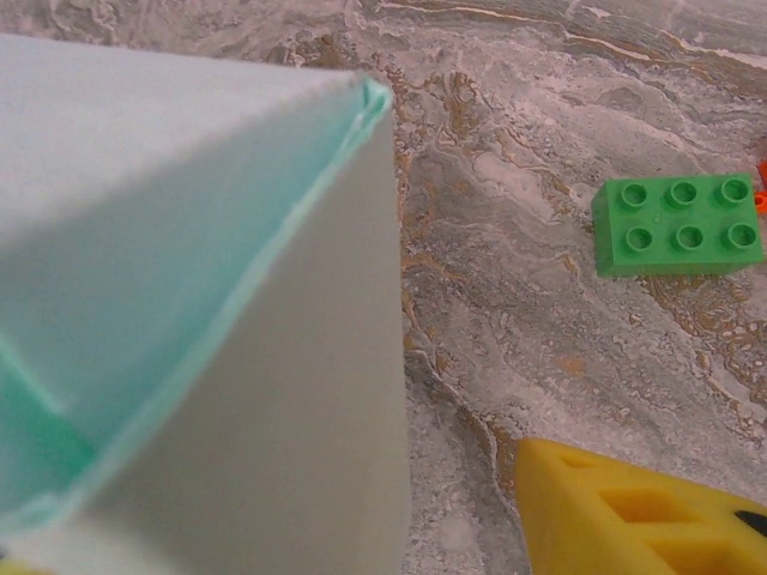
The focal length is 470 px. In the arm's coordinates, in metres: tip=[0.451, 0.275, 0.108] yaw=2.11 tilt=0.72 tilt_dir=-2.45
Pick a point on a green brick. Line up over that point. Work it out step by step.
Green brick: at (678, 225)
Where the gripper would land: (420, 442)
Error right in the picture ~ 0.094 m
Error up in the picture ~ 0.071 m
Picture right, in the arm's axes = (cos(yaw), sin(yaw)) = (cos(2.11), sin(2.11)) = (-0.513, 0.858)
Picture up, in the arm's axes = (-sin(yaw), cos(yaw)) = (-0.858, -0.513)
Move = error right * picture right + error up * picture up = 0.094 * (-0.513, 0.858) + 0.071 * (-0.858, -0.513) = (-0.109, 0.044) m
New position = tip + move = (0.451, 0.275) + (-0.109, 0.044) = (0.342, 0.319) m
Distance to move = sqrt((-0.109)**2 + 0.044**2) = 0.118 m
Already lined up (within 0.02 m)? 0.118 >= 0.02, so no
